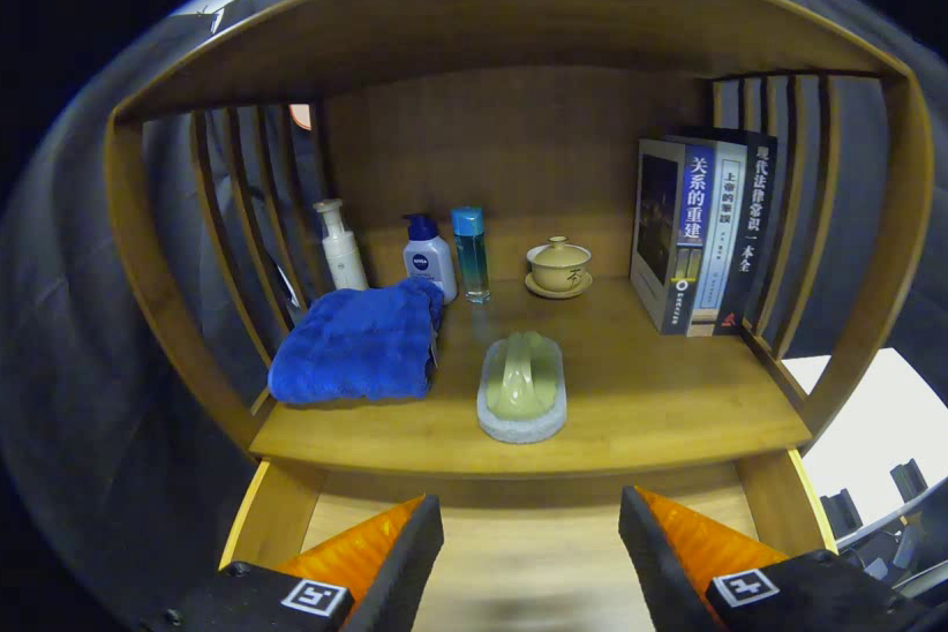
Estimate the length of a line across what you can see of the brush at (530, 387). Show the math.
Actual size: about 6.8 cm
Endpoints: (479, 387), (565, 387)
Apparent size = 565 - 479 = 86 px
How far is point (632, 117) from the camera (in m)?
0.36
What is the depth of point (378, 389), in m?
0.30
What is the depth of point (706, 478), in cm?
35.8
